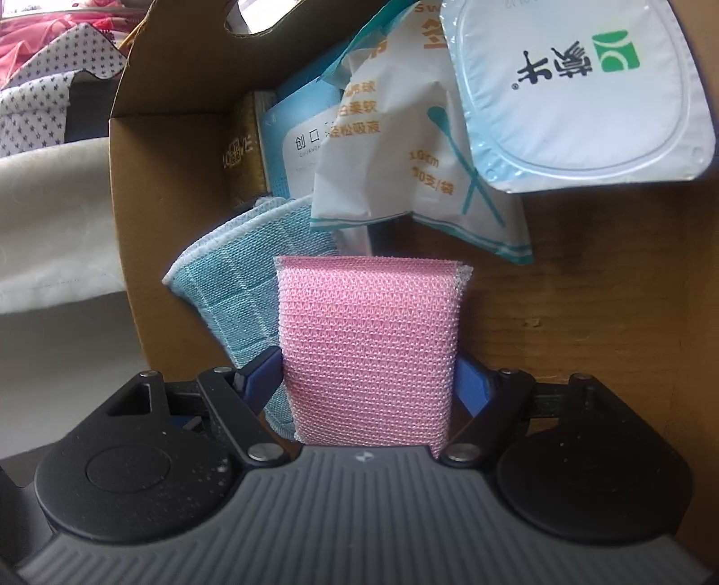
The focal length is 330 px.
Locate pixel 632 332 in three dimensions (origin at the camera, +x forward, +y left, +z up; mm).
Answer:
(96, -101, -20)

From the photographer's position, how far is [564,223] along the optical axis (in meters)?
0.107

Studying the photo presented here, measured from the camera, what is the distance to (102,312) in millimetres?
485

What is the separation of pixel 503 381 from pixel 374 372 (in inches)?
1.71

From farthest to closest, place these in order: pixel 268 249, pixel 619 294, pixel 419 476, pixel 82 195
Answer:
pixel 82 195, pixel 268 249, pixel 619 294, pixel 419 476

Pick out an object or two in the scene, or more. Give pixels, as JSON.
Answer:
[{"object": "sealed white tub", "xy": [571, 90]}, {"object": "white pouch", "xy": [405, 134]}]

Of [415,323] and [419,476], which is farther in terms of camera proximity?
[415,323]

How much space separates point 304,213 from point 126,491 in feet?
0.434

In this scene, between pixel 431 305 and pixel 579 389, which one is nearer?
pixel 579 389

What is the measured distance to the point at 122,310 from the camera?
0.514 metres

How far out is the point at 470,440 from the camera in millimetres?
61

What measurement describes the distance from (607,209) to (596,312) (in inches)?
1.52

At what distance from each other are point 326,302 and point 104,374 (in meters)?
0.627

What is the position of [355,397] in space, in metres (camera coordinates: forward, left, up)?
(0.114, 0.003, -0.042)

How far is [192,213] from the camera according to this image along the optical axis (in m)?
0.180

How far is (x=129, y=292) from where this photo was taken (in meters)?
0.152

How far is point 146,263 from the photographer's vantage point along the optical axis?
6.30 inches

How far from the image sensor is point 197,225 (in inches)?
7.17
